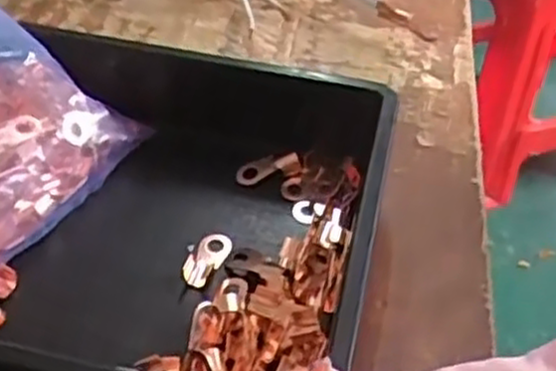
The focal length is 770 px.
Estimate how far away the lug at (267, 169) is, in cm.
51.4
